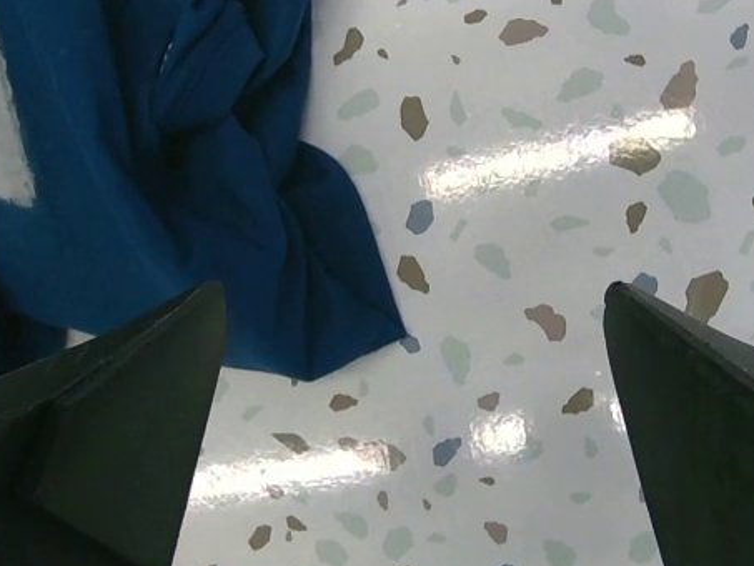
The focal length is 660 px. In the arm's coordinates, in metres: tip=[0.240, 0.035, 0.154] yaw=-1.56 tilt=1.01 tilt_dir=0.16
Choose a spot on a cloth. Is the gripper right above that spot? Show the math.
Cloth: at (100, 104)
Spot straight below the gripper: (491, 299)
Gap right in the image ~ -0.126 m
Gap up in the image ~ 0.069 m
Image right, in the arm's axes = (cos(yaw), sin(yaw)) = (cos(-1.56), sin(-1.56)) = (0.011, -1.000)
Image up, in the arm's axes = (-sin(yaw), cos(yaw)) = (1.000, 0.011)
Move = gap right * image right + gap up * image up = -0.126 * (0.011, -1.000) + 0.069 * (1.000, 0.011) = (0.068, 0.127) m
New position = tip + move = (0.240, 0.035) + (0.068, 0.127) = (0.308, 0.162) m
Length of the move = sqrt(0.068**2 + 0.127**2) = 0.144 m
Lined up (within 0.02 m)? 0.144 >= 0.02, so no
